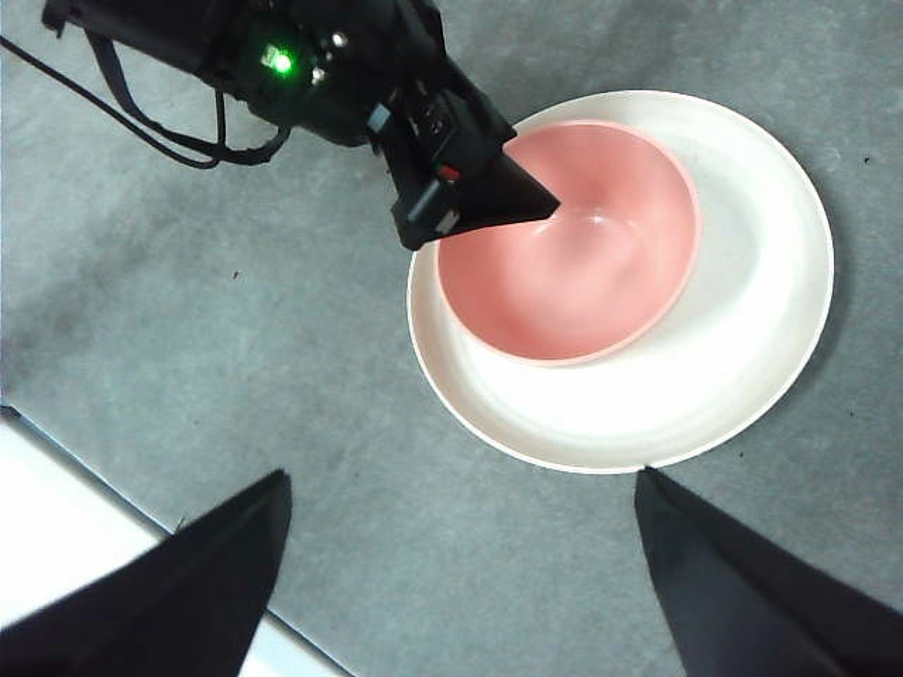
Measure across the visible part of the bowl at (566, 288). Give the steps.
Real span ≈ 11.7 cm
Opposite edges: (501, 352), (650, 137)
Apparent span = √((650 - 501)² + (352 - 137)²) = 262 px
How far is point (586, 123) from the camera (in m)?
0.297
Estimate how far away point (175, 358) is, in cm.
41.4
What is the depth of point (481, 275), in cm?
32.7
